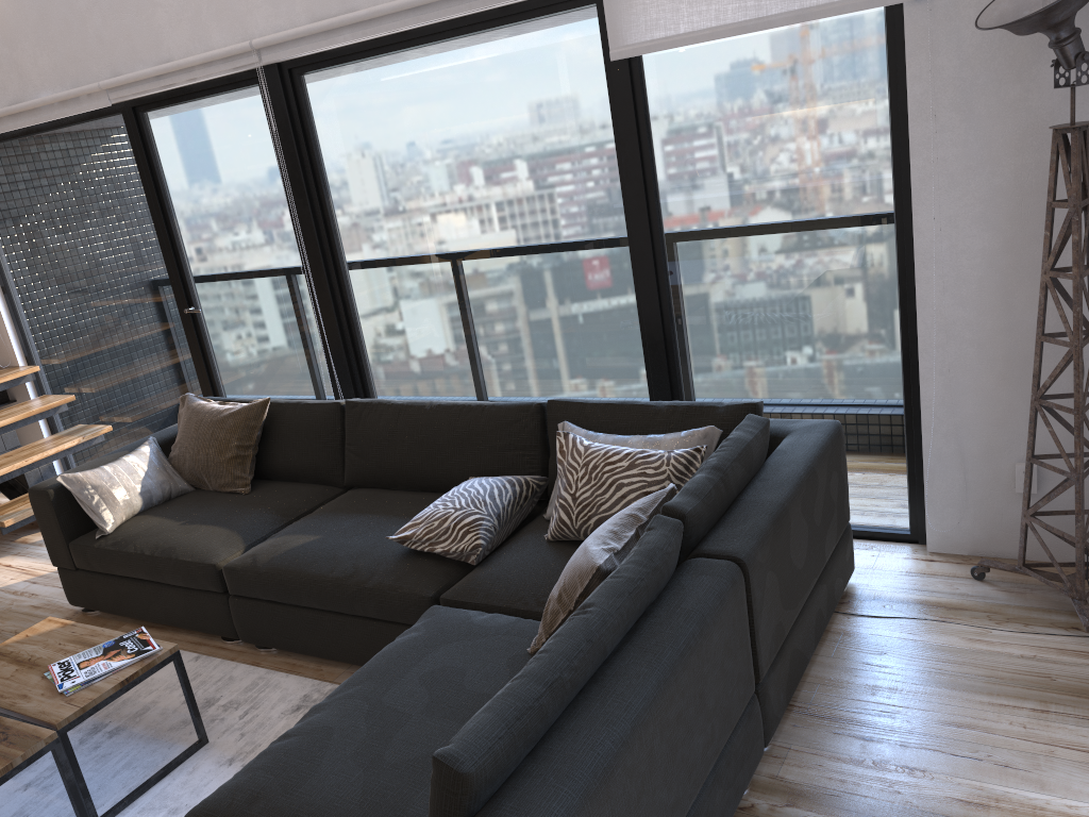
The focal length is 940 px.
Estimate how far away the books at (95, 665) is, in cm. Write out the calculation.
Edge pixels: (53, 682), (152, 637)
Actual span ≈ 31.9 cm
Span in the image = √((152 - 53)² + (682 - 637)²) = 109 px
Depth = focal length × actual span / span in the image = 940 × 31.9 / 109 = 275.1 cm
